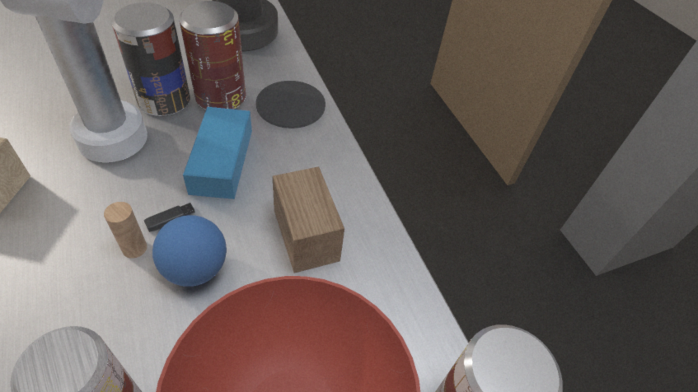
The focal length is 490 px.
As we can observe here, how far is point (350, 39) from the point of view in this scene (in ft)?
7.836

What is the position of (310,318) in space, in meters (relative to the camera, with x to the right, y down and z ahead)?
(-0.034, 0.109, 0.436)

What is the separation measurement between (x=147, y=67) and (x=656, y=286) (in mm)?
1712

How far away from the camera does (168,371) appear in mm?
362

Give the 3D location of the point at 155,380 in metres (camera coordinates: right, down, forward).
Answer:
(-0.165, 0.158, 0.419)

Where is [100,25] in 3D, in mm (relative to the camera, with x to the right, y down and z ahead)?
(-373, -256, 733)

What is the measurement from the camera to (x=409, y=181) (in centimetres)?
183.8

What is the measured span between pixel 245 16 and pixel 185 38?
0.541ft

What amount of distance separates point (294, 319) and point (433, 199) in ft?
4.612

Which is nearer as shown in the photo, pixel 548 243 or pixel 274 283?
pixel 274 283

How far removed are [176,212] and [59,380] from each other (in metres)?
0.251

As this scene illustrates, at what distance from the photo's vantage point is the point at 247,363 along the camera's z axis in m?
0.424

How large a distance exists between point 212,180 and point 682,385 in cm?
154.3

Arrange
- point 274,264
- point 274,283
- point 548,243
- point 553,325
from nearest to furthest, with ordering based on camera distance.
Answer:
1. point 274,283
2. point 274,264
3. point 553,325
4. point 548,243

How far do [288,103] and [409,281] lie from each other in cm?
29.5

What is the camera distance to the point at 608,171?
1.483 meters

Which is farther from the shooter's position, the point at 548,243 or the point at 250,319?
the point at 548,243

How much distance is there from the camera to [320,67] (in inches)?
87.90

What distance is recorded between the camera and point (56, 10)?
42.4 cm

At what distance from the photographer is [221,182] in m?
0.525

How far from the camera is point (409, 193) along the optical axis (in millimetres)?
1802

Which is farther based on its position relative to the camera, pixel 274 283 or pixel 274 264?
pixel 274 264

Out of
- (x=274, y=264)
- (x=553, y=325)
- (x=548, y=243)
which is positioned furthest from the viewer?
(x=548, y=243)
